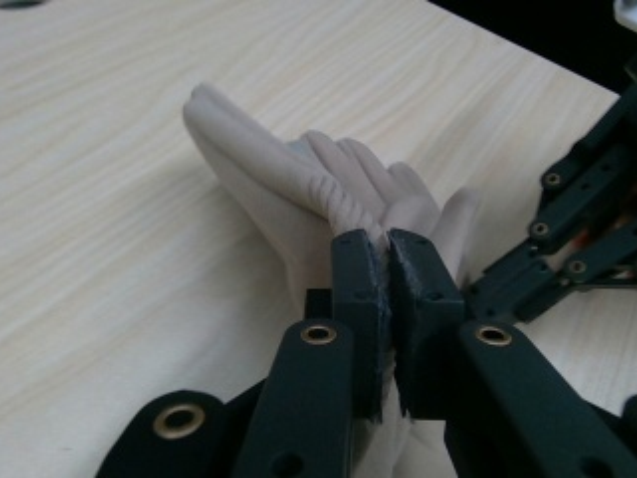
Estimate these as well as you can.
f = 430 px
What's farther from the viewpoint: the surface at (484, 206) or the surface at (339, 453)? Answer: surface at (484, 206)
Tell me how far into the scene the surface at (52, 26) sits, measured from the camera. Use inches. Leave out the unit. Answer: 11.3
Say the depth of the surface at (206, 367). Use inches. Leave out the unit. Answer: 6.7
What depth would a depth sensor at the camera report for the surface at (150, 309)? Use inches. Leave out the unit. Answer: 7.1
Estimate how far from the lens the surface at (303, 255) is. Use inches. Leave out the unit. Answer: 6.5
